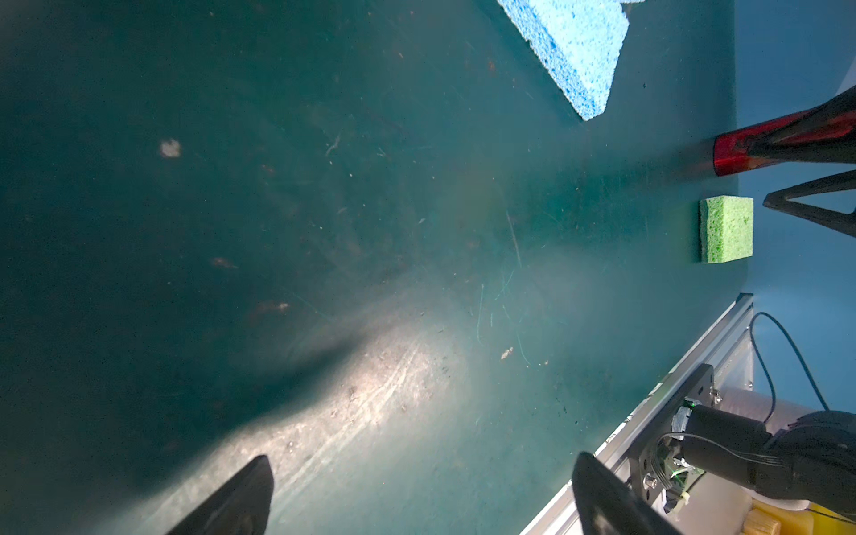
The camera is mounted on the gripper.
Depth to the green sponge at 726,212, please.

Approximately 0.334m

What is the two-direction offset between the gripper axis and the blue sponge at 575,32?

0.099m right, 0.140m up

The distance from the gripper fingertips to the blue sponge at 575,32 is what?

Approximately 0.244m

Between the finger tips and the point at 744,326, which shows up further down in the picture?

The finger tips

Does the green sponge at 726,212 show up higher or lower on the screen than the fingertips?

Higher

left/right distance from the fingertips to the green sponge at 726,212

0.343m right

